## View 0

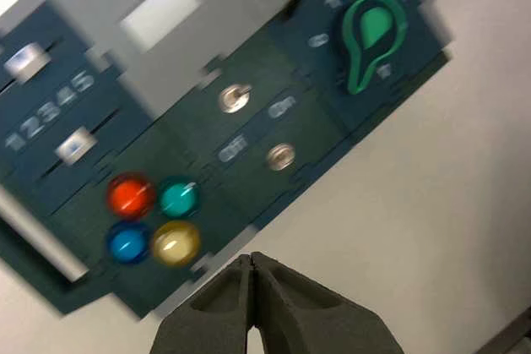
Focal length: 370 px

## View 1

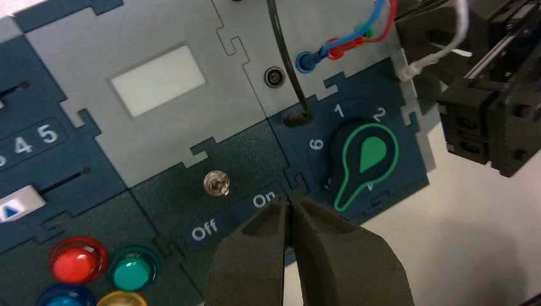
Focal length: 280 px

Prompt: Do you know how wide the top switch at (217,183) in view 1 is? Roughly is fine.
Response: about 17 mm

